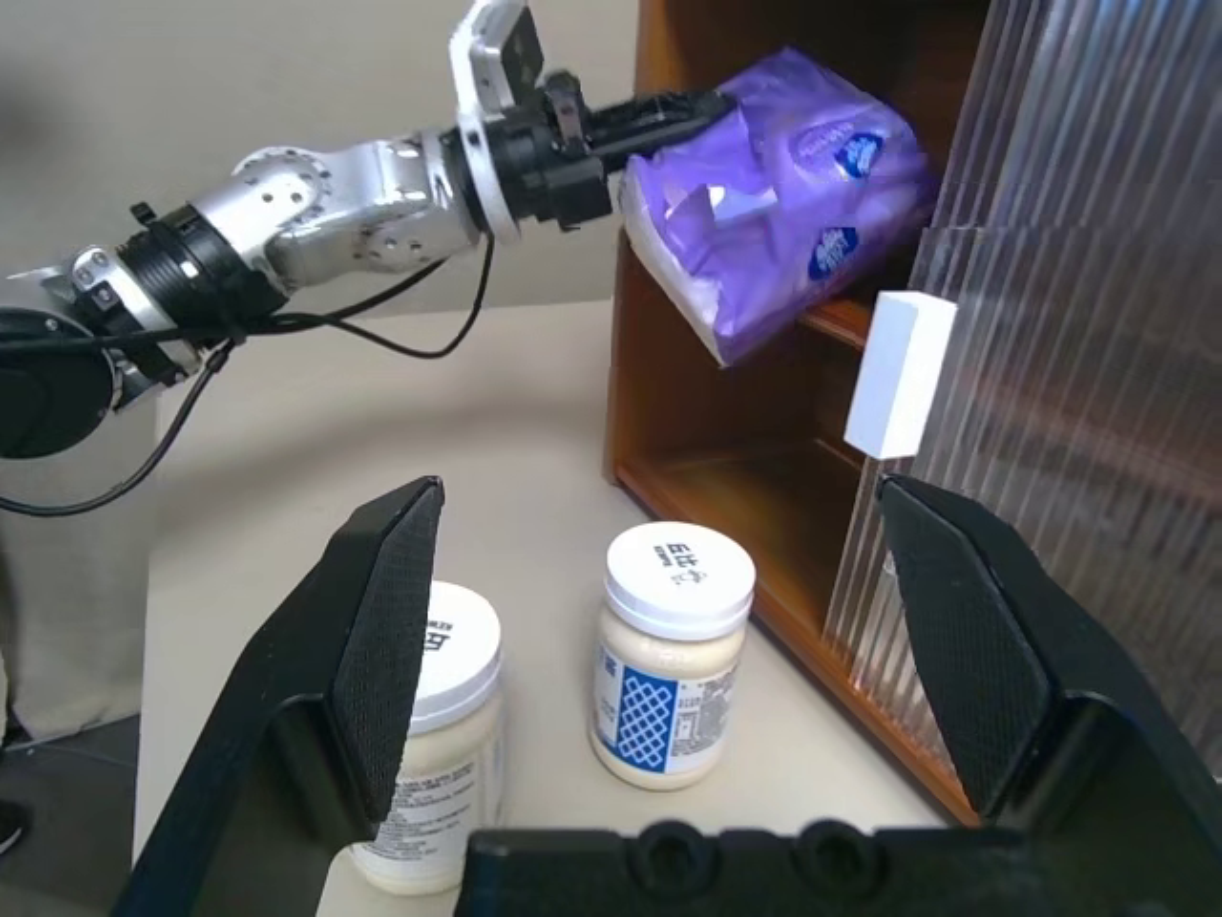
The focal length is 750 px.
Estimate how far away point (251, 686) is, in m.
0.067
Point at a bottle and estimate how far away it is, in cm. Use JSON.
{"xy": [680, 581], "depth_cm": 26.4}
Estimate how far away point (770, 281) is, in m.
0.308
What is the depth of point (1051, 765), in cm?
6.9
